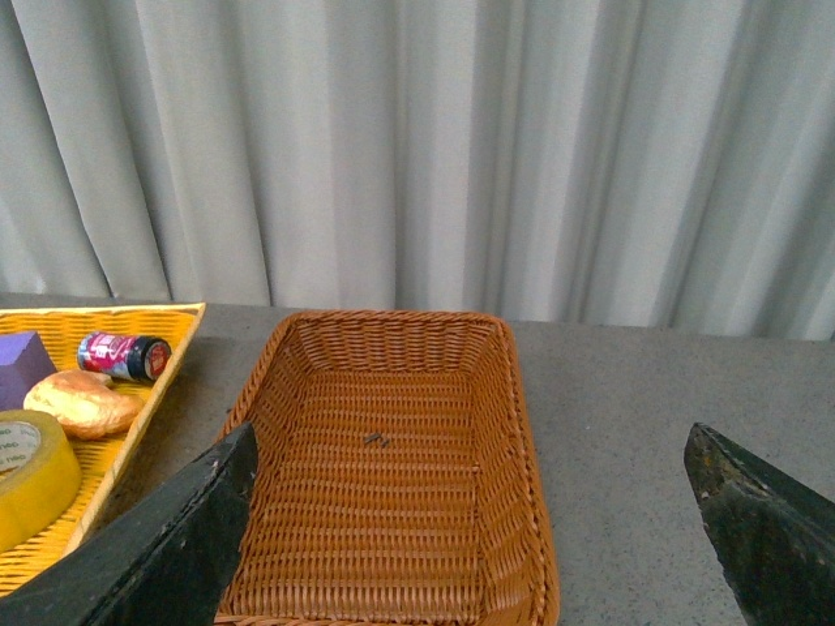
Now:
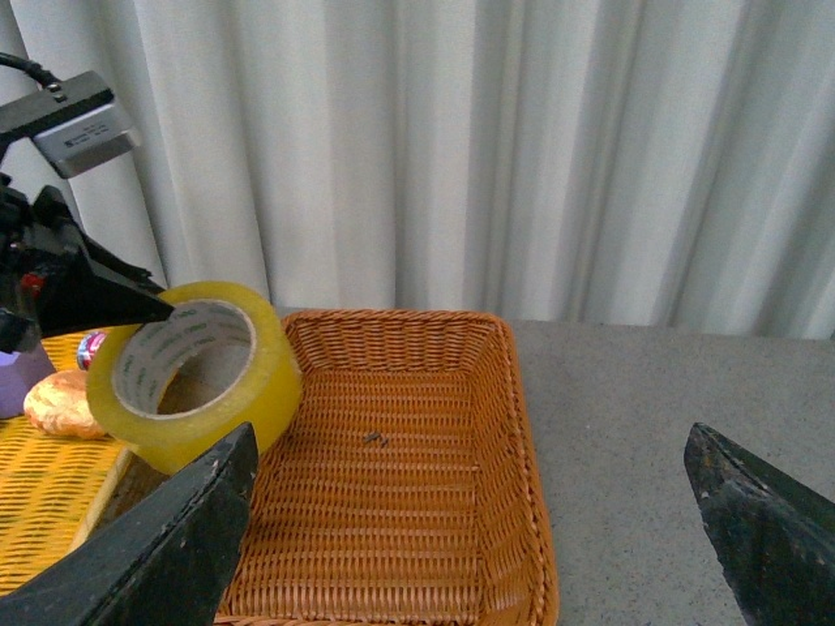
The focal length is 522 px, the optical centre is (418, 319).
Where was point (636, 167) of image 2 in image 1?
[635, 169]
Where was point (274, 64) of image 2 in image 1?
[275, 65]
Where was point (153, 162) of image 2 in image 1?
[154, 163]
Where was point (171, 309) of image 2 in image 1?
moved
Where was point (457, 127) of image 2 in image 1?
[457, 128]
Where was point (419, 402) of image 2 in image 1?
[419, 402]
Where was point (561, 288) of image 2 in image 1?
[561, 289]
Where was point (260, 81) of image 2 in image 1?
[261, 82]
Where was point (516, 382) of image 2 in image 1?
[516, 383]
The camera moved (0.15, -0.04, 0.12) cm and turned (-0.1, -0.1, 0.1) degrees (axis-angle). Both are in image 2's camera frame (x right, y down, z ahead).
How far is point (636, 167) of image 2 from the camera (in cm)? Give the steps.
Same point in image 1: (635, 169)
Lens distortion: small
Corrected for the turn = (635, 169) rotated by (0.1, 0.1, -0.1) degrees = (636, 168)
Parallax in y = 168 - 167 = 1 px, too small to triangulate
Depth ≈ 60.8 cm
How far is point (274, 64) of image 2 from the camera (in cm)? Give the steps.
Same point in image 1: (275, 65)
Lens distortion: small
Corrected for the turn = (275, 65) rotated by (0.1, 0.1, -0.1) degrees = (275, 64)
Parallax in x = 275 - 274 = 1 px, too small to triangulate
Depth ≈ 56.4 cm
